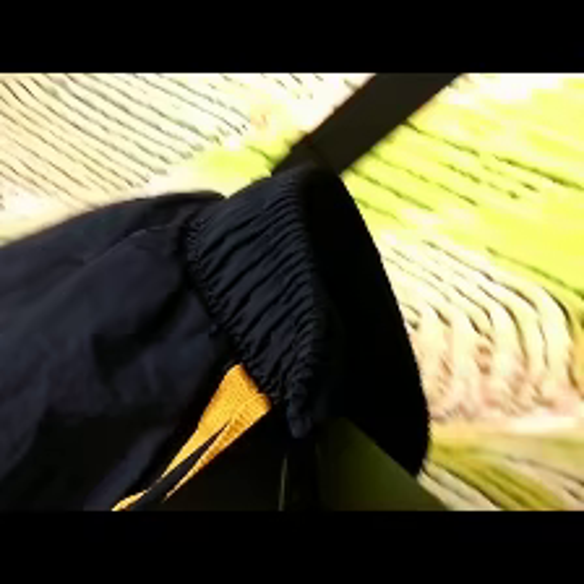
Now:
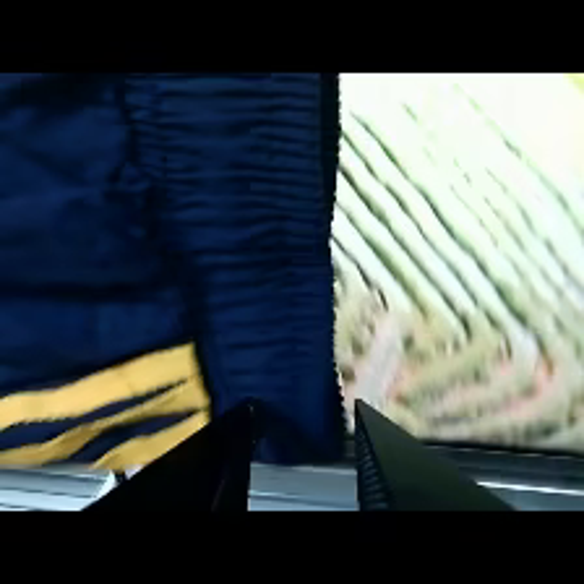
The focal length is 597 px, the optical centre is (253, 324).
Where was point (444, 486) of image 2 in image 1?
on the gripper
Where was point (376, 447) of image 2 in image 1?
on the gripper
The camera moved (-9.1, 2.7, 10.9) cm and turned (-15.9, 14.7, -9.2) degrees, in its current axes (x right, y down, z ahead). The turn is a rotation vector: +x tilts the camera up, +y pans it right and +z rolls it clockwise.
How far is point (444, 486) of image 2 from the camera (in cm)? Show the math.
Match in image 1: it moves with the camera, so can't triangulate
Estimated depth ≈ 11.2 cm
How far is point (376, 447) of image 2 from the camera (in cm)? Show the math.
Match in image 1: it moves with the camera, so can't triangulate
Estimated depth ≈ 13.2 cm
